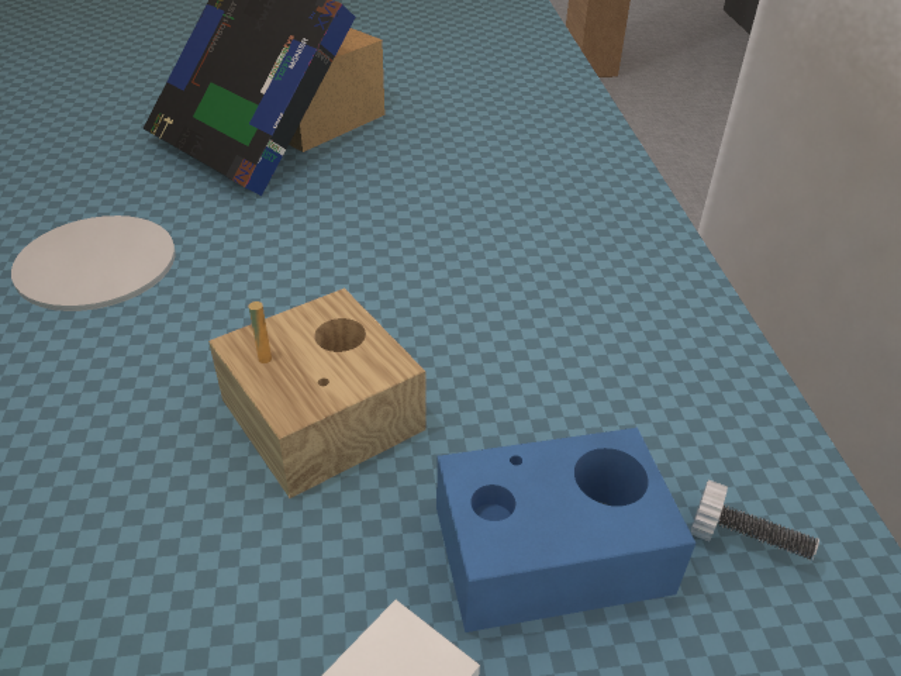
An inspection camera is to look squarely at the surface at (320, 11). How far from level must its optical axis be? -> 45 deg.
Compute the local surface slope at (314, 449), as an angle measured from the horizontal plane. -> 90 deg.
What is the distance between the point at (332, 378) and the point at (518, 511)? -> 10.3cm.
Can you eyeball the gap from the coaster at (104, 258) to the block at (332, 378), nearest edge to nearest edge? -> 10.4cm.
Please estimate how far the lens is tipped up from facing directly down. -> 49 deg.
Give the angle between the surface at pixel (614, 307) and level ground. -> 0 deg.
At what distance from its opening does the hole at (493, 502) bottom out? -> 1.2cm.
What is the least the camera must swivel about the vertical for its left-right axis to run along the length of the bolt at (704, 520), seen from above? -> 26 deg.
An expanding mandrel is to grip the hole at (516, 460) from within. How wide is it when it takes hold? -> 0.5cm.
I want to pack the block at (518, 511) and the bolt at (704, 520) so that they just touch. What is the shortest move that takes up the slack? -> 1.3cm.
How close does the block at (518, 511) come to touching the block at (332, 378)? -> 4.1cm.
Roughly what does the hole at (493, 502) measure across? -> 1.7cm.
